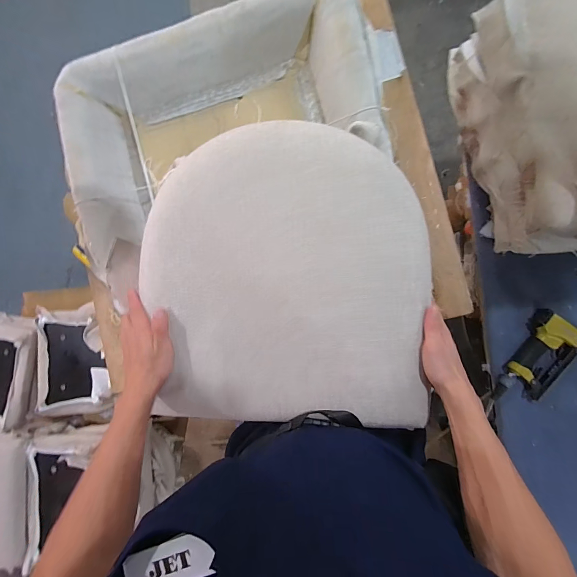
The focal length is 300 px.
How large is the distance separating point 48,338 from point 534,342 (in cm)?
178.9

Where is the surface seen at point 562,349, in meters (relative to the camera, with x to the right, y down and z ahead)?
(0.664, 0.149, 0.738)

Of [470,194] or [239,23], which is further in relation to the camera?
[470,194]

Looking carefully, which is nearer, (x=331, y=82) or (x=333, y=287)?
(x=333, y=287)

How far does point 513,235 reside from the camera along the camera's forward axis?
0.690 metres

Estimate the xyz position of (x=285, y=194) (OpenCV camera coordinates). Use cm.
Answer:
(-0.4, -13.3, 42.9)

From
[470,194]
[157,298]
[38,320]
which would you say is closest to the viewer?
[157,298]

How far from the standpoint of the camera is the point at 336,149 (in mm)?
419

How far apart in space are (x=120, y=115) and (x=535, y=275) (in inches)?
39.15

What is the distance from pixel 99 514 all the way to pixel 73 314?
4.123 feet

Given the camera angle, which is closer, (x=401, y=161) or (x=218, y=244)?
(x=218, y=244)

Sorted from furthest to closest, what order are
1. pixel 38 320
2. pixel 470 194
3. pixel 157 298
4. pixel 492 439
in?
1. pixel 38 320
2. pixel 470 194
3. pixel 157 298
4. pixel 492 439

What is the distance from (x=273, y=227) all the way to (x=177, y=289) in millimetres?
168

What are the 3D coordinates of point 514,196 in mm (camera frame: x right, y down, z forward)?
(484, -196, 651)

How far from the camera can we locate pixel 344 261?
1.397 ft

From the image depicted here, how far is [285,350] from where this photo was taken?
17.37 inches

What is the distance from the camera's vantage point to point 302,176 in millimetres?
425

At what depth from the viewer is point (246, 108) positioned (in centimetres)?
59.5

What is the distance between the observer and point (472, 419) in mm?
379

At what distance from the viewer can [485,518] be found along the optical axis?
1.122 ft

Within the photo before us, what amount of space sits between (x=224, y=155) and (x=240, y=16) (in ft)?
0.993

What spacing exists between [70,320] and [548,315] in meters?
1.684

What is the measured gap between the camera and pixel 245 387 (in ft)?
1.474
